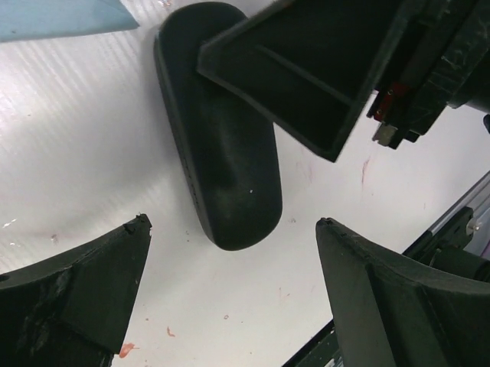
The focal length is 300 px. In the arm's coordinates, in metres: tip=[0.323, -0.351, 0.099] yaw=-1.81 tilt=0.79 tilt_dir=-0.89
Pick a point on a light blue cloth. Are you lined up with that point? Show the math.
Light blue cloth: at (26, 19)
Spot straight below the gripper: (190, 195)
Error right in the picture ≈ -0.075 m
Error up in the picture ≈ 0.099 m
Picture right, in the arm's axes = (cos(yaw), sin(yaw)) = (cos(-1.81), sin(-1.81)) = (-0.237, -0.972)
Picture up, in the arm's axes = (-sin(yaw), cos(yaw)) = (0.972, -0.237)
Move = error right · picture right + error up · picture up = -0.075 · (-0.237, -0.972) + 0.099 · (0.972, -0.237) = (0.114, 0.049) m
New position = tip + move = (0.323, -0.351) + (0.114, 0.049) = (0.437, -0.302) m
Distance to move = √(0.114² + 0.049²) = 0.124 m
Lined up (within 0.02 m)? 0.124 ≥ 0.02, so no
